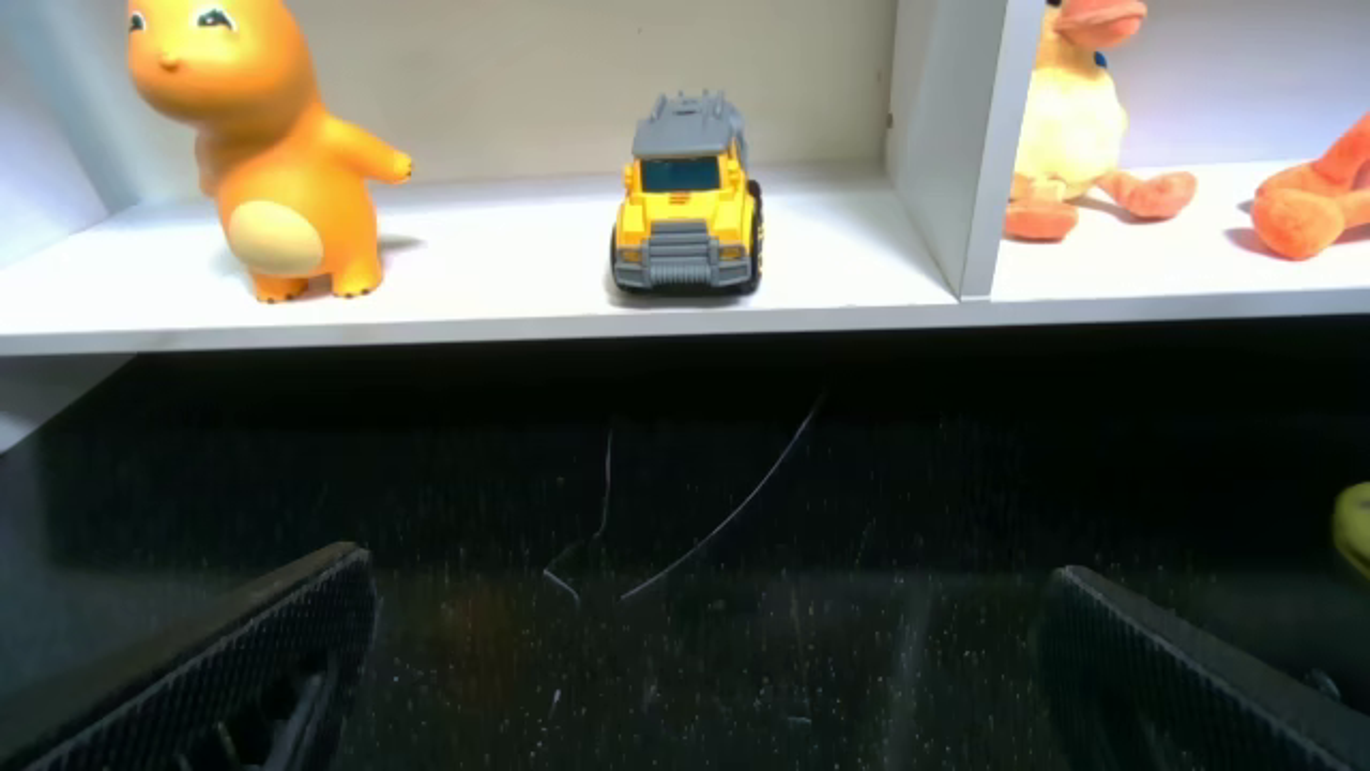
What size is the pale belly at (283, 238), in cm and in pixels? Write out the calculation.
Physical size: about 4.0 cm
Endpoints: (227, 238), (320, 238)
Size in the image = 320 - 227 = 93 px
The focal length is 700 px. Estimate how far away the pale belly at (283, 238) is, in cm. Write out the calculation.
Distance = focal length * physical size / size in the image = 700 * 4.0 / 93 = 30.1 cm
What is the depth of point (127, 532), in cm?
34.4
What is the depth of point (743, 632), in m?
0.268
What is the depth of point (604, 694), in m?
0.251
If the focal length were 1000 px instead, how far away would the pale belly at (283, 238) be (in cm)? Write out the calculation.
Distance = focal length * physical size / size in the image = 1000 * 4.0 / 93 = 43.0 cm
